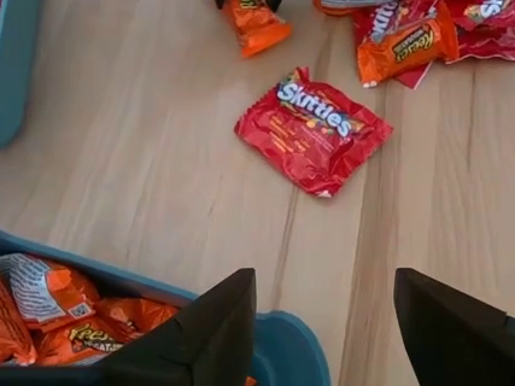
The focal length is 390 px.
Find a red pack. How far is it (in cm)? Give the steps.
Pixel: (315, 132)
Opposite edges: (268, 92), (356, 167)
Size in the image = √((356 - 268)² + (167 - 92)²) = 116 px
True size ≈ 8.1 cm
Depth = focal length · true size / size in the image = 390 · 8.1 / 116 = 27.2 cm
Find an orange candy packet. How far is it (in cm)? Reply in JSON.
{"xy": [261, 28], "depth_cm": 28.2}
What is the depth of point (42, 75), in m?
0.270
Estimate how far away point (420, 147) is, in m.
0.277
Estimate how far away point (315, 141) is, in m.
0.260
